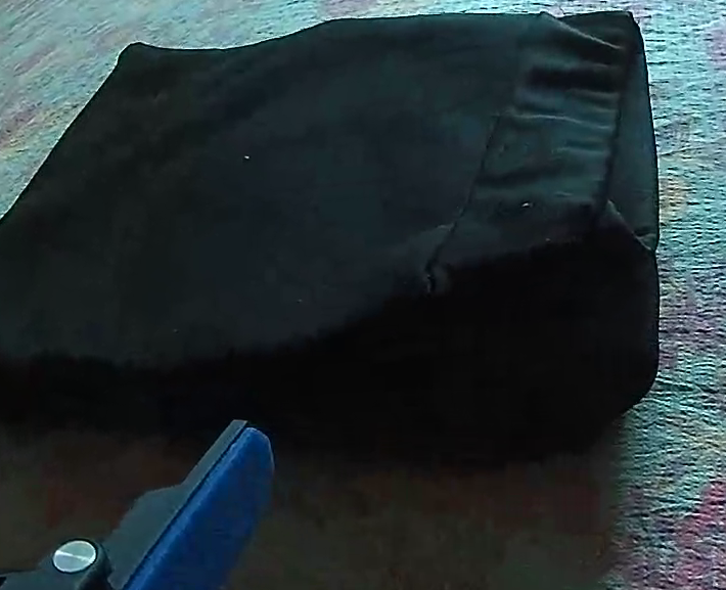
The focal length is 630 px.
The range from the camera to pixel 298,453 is 0.218 m.
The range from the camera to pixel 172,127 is 0.295 m.
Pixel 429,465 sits 0.198 m from the camera.
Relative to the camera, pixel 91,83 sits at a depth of 0.538 m.
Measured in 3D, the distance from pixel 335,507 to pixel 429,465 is 0.035 m.
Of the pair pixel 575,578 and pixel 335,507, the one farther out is pixel 335,507.
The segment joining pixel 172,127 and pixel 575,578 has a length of 0.261 m.
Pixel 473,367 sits 0.175 m from the camera.
